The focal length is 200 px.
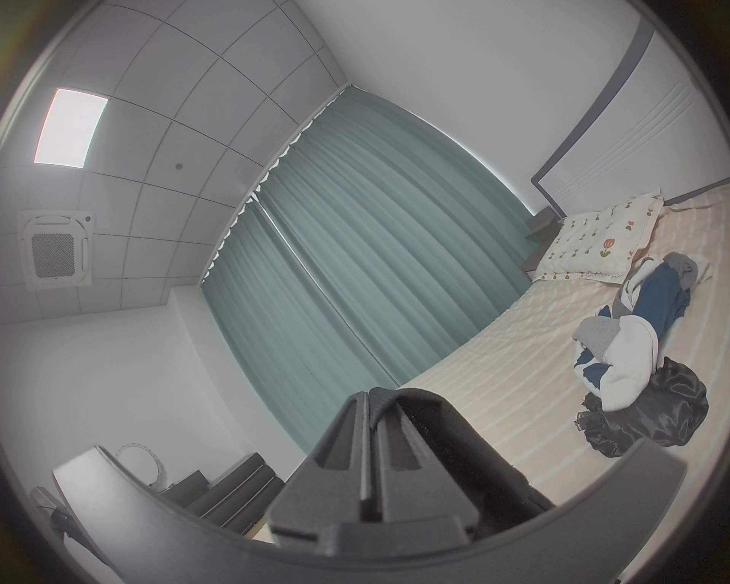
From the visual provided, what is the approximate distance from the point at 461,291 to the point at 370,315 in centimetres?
74.1

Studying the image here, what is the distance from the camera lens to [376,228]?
1557 millimetres

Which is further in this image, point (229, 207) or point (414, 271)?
point (229, 207)

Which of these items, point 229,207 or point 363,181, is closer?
point 363,181

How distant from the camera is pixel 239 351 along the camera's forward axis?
7.276 ft

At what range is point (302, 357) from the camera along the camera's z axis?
74.10 inches

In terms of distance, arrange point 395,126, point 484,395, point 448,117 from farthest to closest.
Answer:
point 395,126, point 448,117, point 484,395

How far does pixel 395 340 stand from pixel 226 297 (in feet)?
7.151

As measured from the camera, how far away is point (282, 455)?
1.805 m

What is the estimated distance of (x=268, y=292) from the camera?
6.482 ft

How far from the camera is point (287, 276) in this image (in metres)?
1.876

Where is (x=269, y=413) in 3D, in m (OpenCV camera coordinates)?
(-1.184, 1.524, 2.075)

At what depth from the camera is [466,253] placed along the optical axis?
1348 millimetres

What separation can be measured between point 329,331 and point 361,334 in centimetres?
30.6

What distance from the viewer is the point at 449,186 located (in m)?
1.354

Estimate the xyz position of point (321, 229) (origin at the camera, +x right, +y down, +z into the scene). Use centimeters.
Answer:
(-39.4, -56.1, 172.2)

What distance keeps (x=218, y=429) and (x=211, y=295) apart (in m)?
1.771

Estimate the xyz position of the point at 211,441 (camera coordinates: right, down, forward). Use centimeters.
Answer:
(-161.0, 157.9, 142.3)

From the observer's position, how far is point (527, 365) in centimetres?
50.9

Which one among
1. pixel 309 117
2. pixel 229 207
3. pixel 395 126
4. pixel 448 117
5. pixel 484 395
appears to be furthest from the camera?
pixel 229 207

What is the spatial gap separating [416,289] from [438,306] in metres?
0.210

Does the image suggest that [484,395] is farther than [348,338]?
No

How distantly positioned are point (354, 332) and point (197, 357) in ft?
6.527
